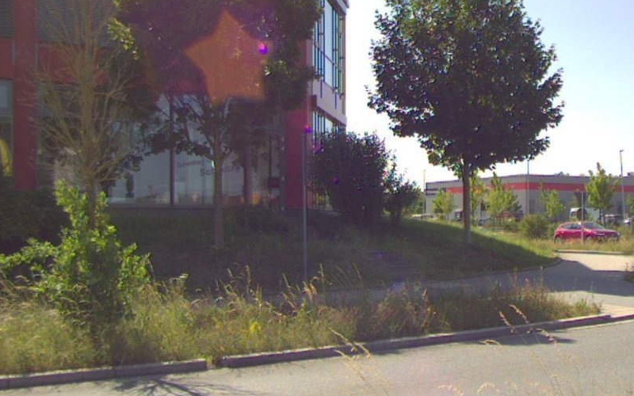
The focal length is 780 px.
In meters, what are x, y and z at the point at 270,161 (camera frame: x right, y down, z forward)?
(-1.71, -1.33, 29.41)

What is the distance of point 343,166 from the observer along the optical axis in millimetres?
23253

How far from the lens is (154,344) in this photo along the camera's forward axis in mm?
9033

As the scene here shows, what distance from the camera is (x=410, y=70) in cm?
2052

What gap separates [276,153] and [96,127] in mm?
16156

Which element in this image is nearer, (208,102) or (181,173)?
(208,102)

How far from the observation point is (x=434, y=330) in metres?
10.4

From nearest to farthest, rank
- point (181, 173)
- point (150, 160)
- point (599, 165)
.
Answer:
point (181, 173)
point (150, 160)
point (599, 165)

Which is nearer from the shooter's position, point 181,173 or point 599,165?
point 181,173

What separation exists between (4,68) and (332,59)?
43.1 feet

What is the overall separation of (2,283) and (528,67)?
14.5 m

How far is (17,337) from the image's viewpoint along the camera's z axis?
8971mm

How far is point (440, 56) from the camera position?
20.3 m

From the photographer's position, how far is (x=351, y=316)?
997 centimetres

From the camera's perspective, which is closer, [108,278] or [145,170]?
[108,278]

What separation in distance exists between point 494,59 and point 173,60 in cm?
812

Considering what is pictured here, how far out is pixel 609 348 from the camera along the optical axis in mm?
8809

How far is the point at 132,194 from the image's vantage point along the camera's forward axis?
23.8 meters

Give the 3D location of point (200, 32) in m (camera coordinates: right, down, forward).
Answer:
(-2.35, -3.24, 16.07)

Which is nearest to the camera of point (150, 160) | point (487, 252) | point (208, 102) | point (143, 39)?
point (143, 39)

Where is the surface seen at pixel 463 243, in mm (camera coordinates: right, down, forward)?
(4150, 1238, 21791)

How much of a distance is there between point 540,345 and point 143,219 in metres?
13.6

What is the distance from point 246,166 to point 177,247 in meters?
7.53
